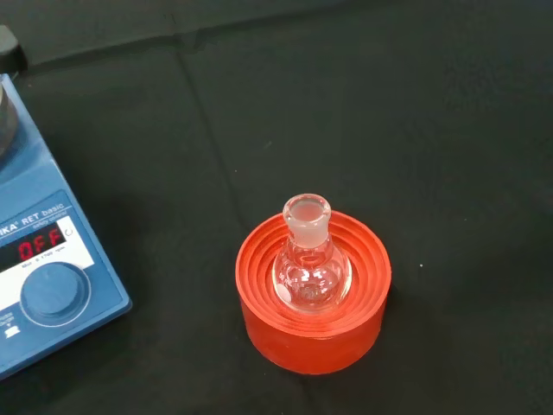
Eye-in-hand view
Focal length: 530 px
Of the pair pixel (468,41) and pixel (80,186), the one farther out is pixel (468,41).
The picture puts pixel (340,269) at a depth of 0.314 meters.
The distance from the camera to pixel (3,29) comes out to 0.389 meters.
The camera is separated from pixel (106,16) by 0.618 meters.
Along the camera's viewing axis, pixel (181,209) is 0.419 meters out.
